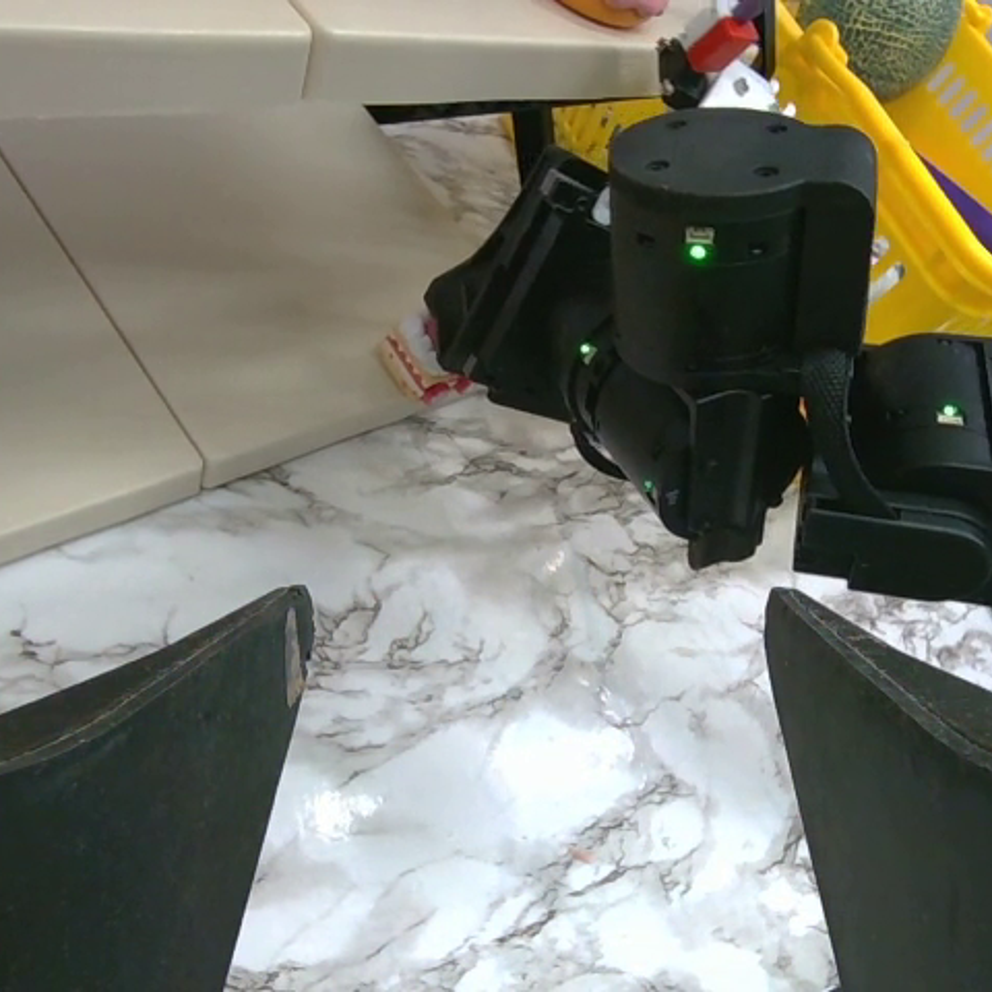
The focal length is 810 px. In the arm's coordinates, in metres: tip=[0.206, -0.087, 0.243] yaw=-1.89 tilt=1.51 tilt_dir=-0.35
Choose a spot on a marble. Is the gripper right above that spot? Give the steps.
Marble: pixel (538, 794)
Spot straight below the gripper: (281, 864)
Offset right in the picture: about 0.111 m
Offset up in the picture: about 0.043 m
Picture right, in the arm's axes = (cos(yaw), sin(yaw)) = (cos(-1.89), sin(-1.89)) = (-0.314, -0.949)
Picture up, in the arm's axes = (-sin(yaw), cos(yaw)) = (0.949, -0.314)
Move = offset right * picture right + offset up * picture up = 0.111 * (-0.314, -0.949) + 0.043 * (0.949, -0.314) = (0.006, -0.119) m
Goal = tip + move = (0.206, -0.087) + (0.006, -0.119) = (0.212, -0.206) m
Distance to move = sqrt(0.006^2 + (-0.119)^2) = 0.119 m
Lined up (within 0.02 m)? 0.119 >= 0.02, so no
